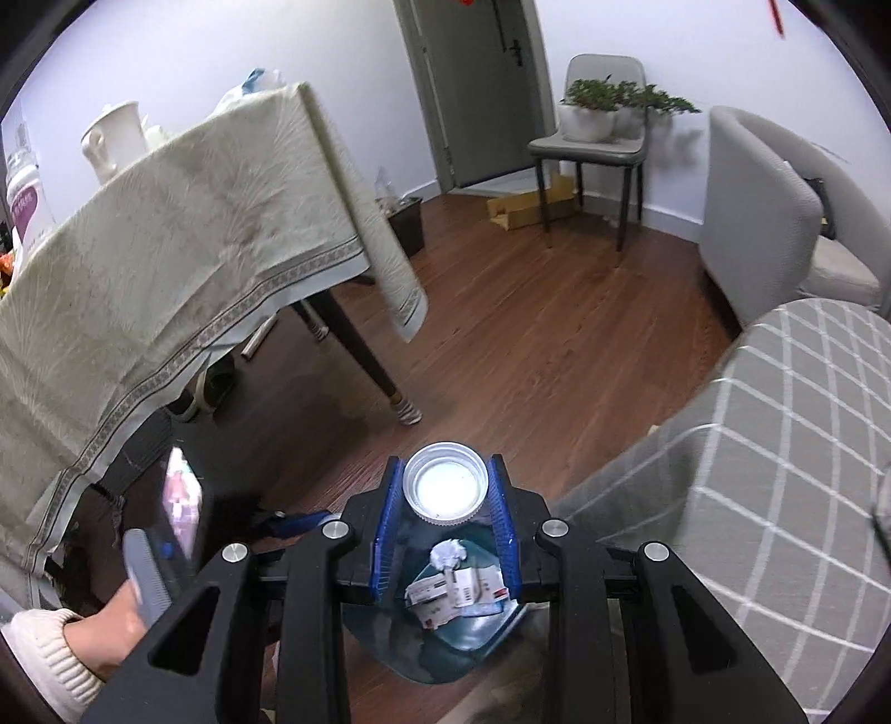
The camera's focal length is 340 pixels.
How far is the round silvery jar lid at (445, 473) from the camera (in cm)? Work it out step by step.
Physical size ≈ 3.0 cm
Edge pixels: (445, 441), (445, 525)
Apparent size = 525 − 441 = 84 px
Depth = focal length × physical size / apparent size = 340 × 3.0 / 84 = 12.1 cm
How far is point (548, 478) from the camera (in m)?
0.65
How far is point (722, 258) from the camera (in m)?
0.72
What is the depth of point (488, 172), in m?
2.12
